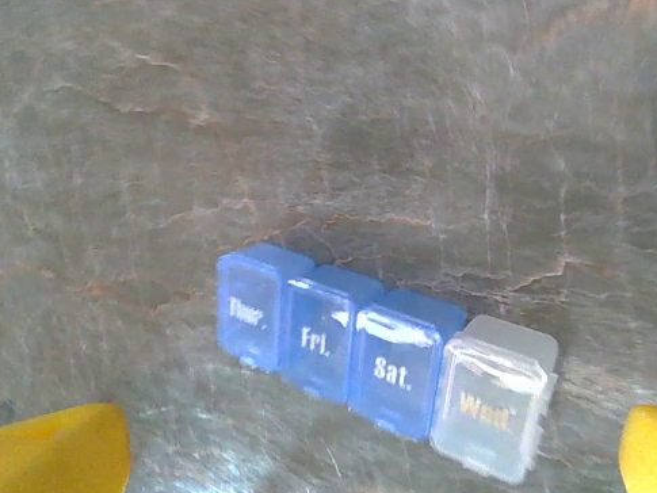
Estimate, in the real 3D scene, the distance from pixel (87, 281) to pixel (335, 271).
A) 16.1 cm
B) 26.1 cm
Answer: A)
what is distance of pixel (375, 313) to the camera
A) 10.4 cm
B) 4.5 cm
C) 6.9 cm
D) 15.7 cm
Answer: D)
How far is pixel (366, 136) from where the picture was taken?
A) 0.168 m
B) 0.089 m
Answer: A)
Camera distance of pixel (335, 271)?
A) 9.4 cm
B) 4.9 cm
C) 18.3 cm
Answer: C)
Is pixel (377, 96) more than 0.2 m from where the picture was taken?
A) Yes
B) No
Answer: B)
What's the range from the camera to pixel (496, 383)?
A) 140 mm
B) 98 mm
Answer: A)
